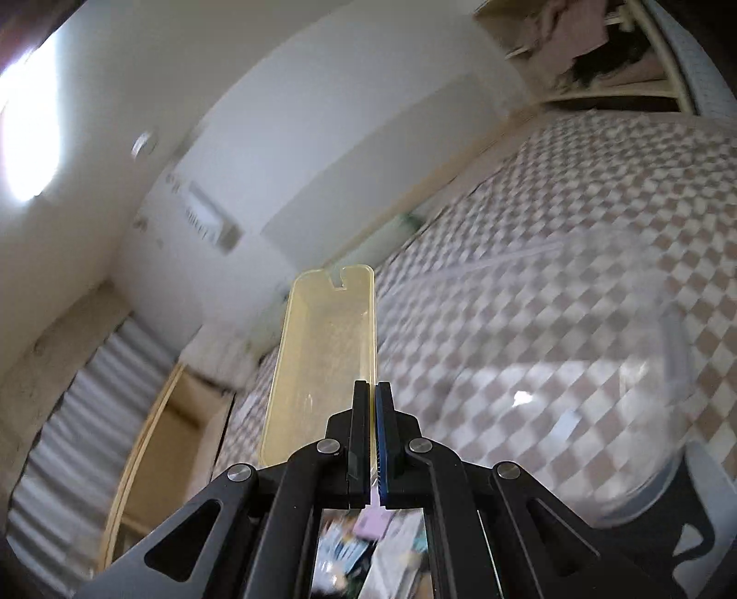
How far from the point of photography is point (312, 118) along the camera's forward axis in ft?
2.910

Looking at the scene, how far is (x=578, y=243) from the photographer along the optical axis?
45.2cm

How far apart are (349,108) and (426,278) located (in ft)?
2.444

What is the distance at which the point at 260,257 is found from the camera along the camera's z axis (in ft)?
3.769

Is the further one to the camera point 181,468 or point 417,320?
point 181,468

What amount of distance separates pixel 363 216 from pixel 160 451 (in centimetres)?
132.4

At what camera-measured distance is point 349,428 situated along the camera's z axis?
0.306 ft

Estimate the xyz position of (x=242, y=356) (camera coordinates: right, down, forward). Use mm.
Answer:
(-563, 176, 1153)

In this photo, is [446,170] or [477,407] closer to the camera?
[477,407]

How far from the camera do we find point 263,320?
123.4 centimetres

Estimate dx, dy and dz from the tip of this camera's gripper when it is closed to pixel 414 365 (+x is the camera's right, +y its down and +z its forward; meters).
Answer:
(0.090, 0.067, 0.462)

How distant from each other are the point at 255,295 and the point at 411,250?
2.426 ft

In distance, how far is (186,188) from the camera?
0.919m

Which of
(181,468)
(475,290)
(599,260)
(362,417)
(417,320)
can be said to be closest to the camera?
(362,417)

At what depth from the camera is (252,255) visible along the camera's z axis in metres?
1.138

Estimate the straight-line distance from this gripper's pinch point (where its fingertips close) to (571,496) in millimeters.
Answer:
313

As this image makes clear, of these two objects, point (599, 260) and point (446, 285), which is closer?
point (599, 260)

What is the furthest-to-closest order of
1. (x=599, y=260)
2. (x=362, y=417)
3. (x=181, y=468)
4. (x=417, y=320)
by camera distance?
(x=181, y=468), (x=417, y=320), (x=599, y=260), (x=362, y=417)

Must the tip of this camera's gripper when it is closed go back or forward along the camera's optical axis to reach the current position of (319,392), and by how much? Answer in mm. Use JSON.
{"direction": "forward", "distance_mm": 20}

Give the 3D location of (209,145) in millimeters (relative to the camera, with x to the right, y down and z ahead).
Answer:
(-660, -697, 866)

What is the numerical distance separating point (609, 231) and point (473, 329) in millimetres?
364

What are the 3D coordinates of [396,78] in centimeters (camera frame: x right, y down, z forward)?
(10.0, -94.5, 82.9)

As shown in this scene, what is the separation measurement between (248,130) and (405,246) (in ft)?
2.580

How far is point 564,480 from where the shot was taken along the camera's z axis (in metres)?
0.245

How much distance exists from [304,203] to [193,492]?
123.1cm

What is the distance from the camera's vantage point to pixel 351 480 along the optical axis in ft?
0.230

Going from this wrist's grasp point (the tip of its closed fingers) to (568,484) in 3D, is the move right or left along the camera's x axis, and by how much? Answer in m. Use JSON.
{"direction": "right", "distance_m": 0.239}
